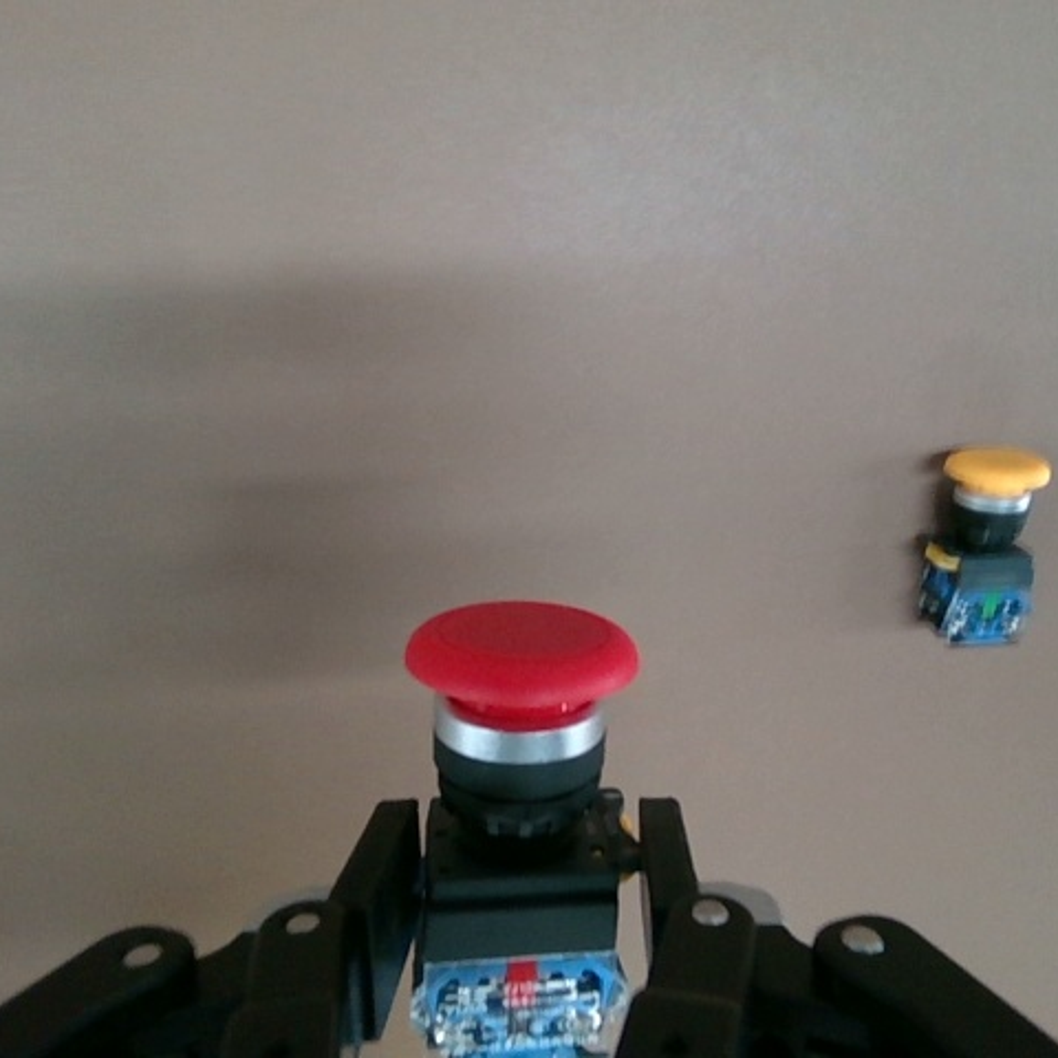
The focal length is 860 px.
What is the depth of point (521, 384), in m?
0.323
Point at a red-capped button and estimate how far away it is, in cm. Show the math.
Location: (521, 666)
Edge pixels: (408, 666), (638, 666)
Size in pixels = 638 - 408 = 230 px
Real size ≈ 3.8 cm
Depth = focal length · real size / size in pixels = 860 · 3.8 / 230 = 14.2 cm
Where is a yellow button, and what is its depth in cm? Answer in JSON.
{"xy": [990, 472], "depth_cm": 32.7}
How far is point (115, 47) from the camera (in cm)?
27.4
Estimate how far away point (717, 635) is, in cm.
36.4
